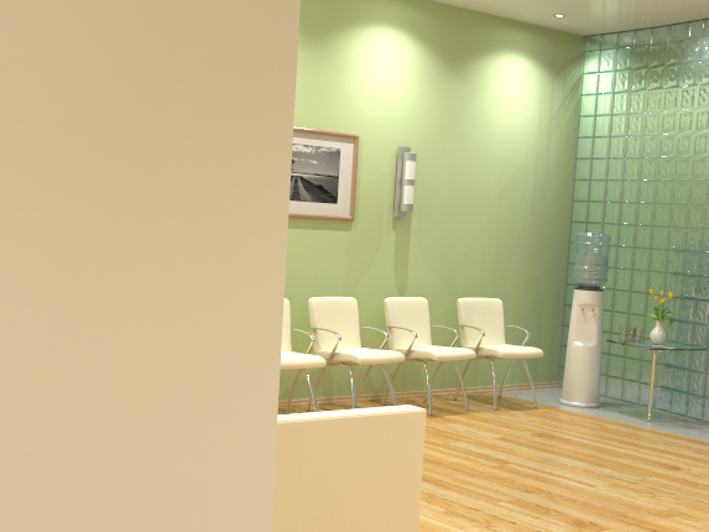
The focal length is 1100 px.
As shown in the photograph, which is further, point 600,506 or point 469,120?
point 469,120

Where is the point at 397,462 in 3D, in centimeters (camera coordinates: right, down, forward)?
(18, 80, 443)

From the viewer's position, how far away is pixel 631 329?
30.1 ft

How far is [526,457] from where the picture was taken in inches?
285

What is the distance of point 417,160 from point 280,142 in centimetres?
588

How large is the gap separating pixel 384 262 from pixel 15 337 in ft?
20.6

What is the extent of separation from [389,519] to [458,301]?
5.13 metres

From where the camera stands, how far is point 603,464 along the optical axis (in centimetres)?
714

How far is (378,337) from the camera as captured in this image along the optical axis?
9.14m

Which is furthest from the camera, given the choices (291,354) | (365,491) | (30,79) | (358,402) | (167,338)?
(358,402)

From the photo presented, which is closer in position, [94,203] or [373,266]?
[94,203]

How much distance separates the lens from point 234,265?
3382 mm

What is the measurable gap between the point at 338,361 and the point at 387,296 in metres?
0.73

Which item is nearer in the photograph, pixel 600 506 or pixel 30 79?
pixel 30 79

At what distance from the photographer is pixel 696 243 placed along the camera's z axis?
30.4 ft

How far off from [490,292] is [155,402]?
6.94 meters

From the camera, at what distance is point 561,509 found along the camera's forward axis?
5922mm

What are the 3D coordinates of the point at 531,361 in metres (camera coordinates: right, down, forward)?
(1.68, 0.91, 10.35)

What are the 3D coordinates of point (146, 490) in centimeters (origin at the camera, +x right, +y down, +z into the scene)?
(-62, 67, 325)

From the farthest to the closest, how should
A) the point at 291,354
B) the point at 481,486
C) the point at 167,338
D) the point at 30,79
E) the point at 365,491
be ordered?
1. the point at 291,354
2. the point at 481,486
3. the point at 365,491
4. the point at 167,338
5. the point at 30,79

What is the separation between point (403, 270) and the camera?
30.4 feet

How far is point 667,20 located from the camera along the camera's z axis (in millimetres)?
9456

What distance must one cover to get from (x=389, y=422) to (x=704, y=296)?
5520 millimetres
